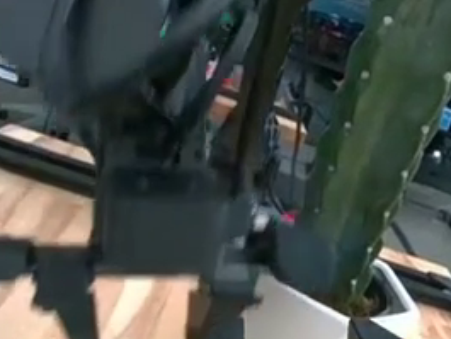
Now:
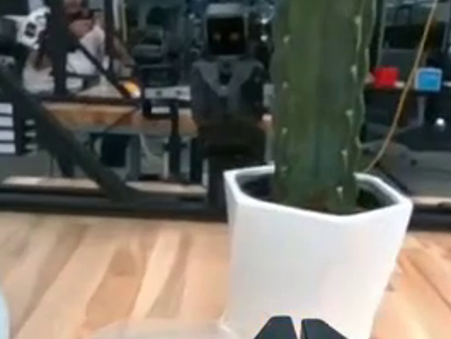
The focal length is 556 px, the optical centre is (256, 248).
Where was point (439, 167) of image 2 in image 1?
[426, 203]
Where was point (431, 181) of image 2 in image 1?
[416, 217]
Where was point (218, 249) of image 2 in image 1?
hidden
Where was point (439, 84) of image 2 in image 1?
[449, 124]
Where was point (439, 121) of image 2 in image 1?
[436, 154]
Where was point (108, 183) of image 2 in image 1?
[109, 166]
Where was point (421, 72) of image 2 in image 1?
hidden
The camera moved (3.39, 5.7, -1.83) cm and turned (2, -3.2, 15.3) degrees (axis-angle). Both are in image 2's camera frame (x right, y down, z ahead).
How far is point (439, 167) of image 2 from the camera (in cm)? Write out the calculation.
Same point in image 1: (426, 203)
Lens distortion: small
Without the rotation = (426, 203) rotated by (-2, 3.2, -15.3) degrees = (444, 174)
Parallax in y = 174 - 167 = 7 px, too small to triangulate
Depth ~ 511.2 cm
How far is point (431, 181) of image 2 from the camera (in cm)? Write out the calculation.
Same point in image 1: (416, 217)
Lens distortion: small
Without the rotation = (416, 217) rotated by (-2, 3.2, -15.3) degrees = (438, 190)
Parallax in y = 190 - 181 = 9 px, too small to triangulate
Depth ~ 466.1 cm
